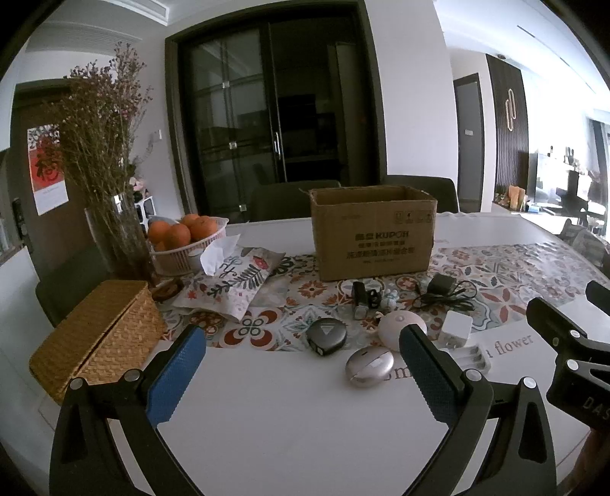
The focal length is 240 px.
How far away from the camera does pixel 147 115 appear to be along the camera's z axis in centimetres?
132.2

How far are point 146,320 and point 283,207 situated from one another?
662 mm

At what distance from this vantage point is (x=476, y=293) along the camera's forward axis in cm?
34.8

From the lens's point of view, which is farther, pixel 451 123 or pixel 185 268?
pixel 451 123

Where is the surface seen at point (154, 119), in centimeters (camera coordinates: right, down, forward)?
(-117.9, -110.9, 134.3)

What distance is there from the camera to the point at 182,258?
50.1 centimetres

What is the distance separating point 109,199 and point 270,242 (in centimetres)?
43.3

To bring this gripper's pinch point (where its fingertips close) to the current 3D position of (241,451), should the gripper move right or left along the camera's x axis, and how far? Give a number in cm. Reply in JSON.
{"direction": "left", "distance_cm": 6.4}

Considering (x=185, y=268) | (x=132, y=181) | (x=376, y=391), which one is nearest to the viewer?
(x=376, y=391)

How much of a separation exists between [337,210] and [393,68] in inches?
59.89

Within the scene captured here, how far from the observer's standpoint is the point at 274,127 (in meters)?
1.469

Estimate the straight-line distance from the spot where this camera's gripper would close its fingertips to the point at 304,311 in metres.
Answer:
0.253

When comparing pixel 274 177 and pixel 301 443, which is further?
pixel 274 177

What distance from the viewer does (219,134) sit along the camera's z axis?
152.1cm

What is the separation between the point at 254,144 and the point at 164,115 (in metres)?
0.801

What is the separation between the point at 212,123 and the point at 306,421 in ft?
6.163

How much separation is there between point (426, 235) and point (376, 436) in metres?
0.346

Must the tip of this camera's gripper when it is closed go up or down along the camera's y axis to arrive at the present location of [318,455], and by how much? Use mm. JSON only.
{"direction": "down", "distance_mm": 160}

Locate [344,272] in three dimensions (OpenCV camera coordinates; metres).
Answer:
(0.077, 0.024, 0.425)

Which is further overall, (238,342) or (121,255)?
(121,255)

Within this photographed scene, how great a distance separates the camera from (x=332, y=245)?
1.307ft

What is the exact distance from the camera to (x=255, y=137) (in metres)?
1.522

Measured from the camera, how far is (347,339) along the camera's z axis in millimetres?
314

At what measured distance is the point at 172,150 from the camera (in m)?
1.469

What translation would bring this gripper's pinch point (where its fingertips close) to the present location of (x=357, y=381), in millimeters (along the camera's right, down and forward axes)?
(62, 101, 102)

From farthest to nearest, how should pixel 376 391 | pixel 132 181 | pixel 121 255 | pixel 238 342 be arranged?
pixel 132 181 → pixel 121 255 → pixel 238 342 → pixel 376 391

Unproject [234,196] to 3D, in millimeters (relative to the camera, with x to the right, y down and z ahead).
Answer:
(-538, -495, 1752)
